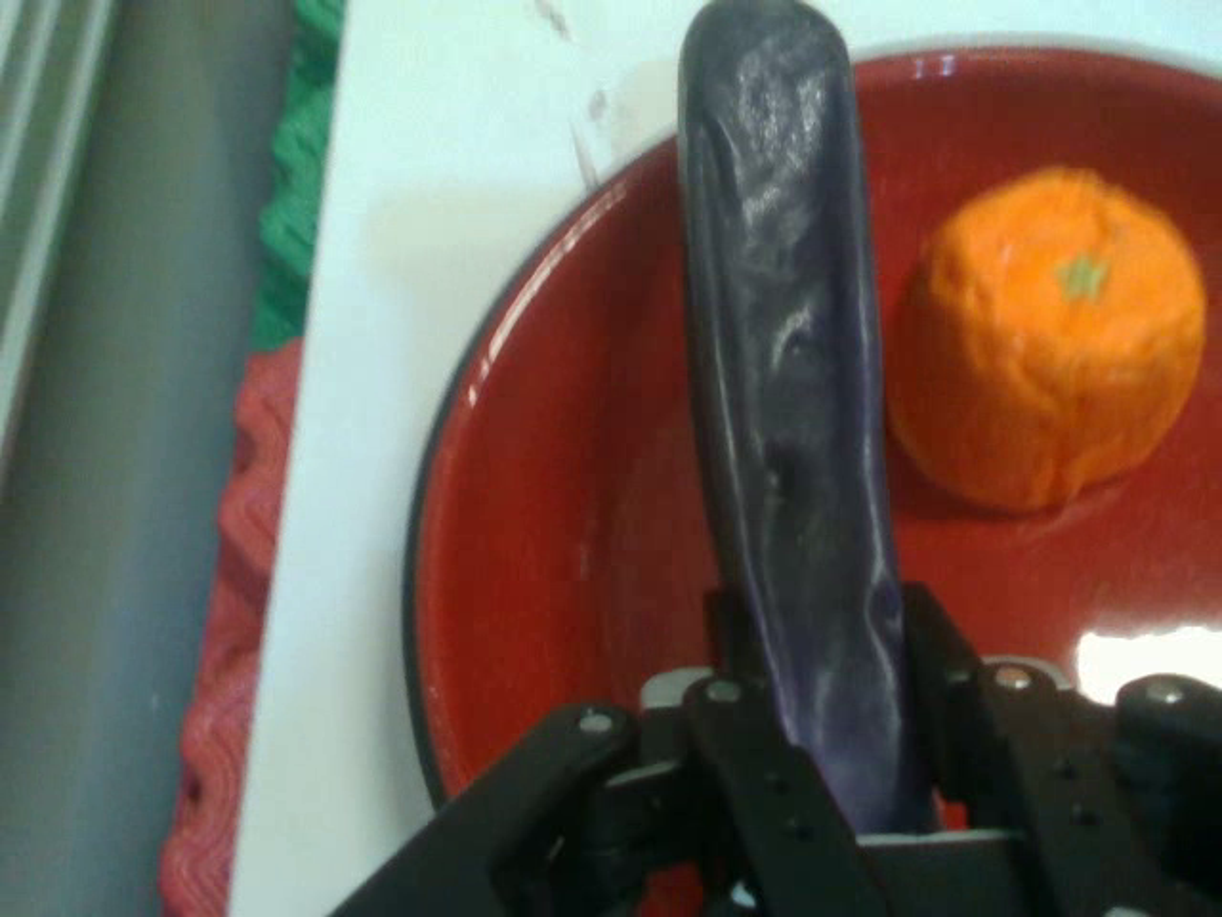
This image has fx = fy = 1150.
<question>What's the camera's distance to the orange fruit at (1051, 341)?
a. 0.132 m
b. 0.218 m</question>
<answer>b</answer>
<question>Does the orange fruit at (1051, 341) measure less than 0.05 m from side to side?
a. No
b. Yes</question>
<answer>a</answer>
